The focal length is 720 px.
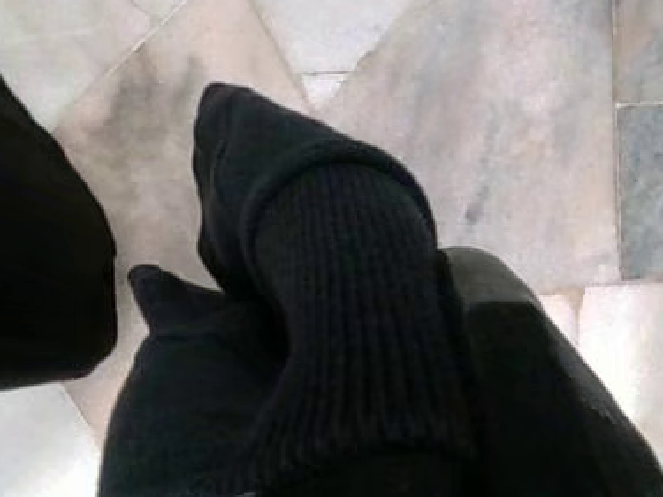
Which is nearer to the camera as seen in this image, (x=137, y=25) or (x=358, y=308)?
(x=358, y=308)

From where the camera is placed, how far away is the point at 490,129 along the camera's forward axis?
2.268 ft

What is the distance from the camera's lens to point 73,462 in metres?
0.642

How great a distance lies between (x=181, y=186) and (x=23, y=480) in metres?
0.307

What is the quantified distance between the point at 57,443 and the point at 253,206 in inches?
25.19

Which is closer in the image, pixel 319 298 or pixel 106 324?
pixel 319 298

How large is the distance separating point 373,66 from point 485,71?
107mm

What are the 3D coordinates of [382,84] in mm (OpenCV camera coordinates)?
(48, -157, 692)

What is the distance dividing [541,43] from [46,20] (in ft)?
1.583

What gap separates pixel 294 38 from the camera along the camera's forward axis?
0.694 meters

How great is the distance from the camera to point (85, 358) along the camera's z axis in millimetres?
542

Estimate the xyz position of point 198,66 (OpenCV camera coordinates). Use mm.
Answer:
(-129, -176, 689)

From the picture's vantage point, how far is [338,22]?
0.697 metres

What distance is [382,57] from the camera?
694mm

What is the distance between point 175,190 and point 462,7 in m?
0.329

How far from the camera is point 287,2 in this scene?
0.697 meters

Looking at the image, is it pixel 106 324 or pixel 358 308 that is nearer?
pixel 358 308

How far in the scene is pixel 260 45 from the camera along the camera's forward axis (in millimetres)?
692

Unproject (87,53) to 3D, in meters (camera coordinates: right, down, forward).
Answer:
(-0.238, -0.189, 0.687)

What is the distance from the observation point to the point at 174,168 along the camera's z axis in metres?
0.678

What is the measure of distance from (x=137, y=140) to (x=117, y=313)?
166mm
